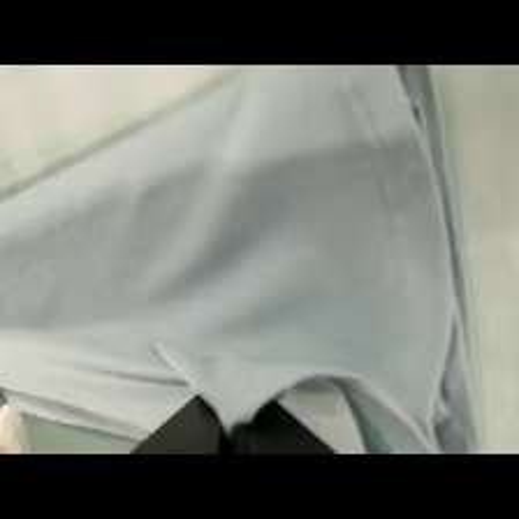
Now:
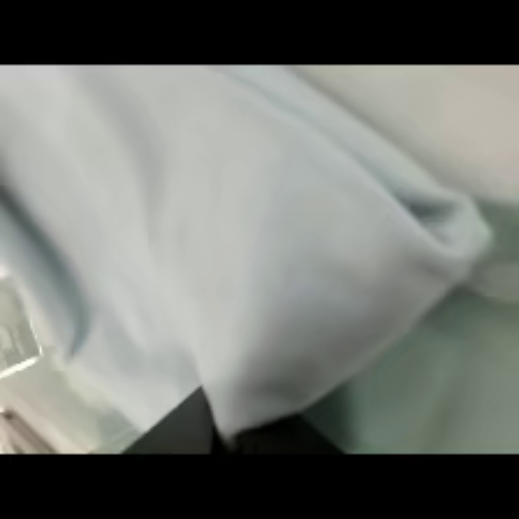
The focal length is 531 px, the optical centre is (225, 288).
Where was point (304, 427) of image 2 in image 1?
on the gripper
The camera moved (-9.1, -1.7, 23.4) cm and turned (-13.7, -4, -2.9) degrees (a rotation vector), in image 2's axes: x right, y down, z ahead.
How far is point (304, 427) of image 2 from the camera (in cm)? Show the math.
Same point in image 1: it moves with the camera, so can't triangulate
Estimated depth ≈ 14.6 cm
